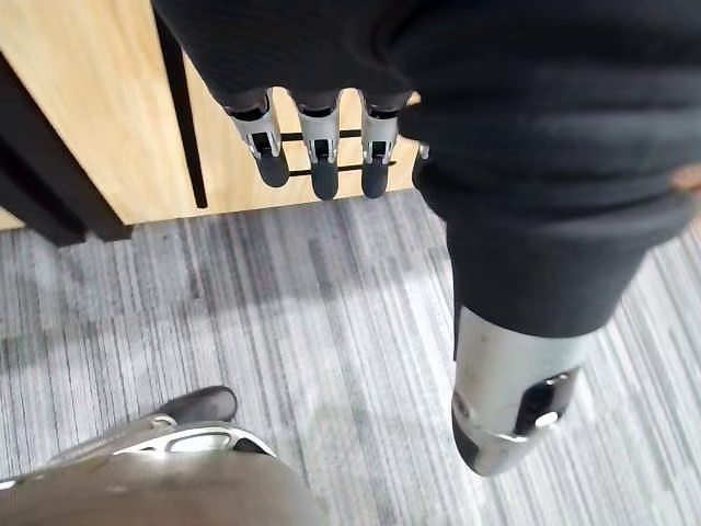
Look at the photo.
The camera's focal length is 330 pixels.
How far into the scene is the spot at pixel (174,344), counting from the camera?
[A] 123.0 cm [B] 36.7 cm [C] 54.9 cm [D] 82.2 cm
C
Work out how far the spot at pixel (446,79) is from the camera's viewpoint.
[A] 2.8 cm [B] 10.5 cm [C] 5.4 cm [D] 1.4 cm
C
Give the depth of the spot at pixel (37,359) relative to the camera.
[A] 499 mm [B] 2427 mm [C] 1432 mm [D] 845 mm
A
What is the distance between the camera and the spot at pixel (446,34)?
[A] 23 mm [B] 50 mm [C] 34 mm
B
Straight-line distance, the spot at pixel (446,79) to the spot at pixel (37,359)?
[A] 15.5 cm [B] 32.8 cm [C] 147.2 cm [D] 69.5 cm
D
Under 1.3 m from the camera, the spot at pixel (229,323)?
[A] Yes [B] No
A
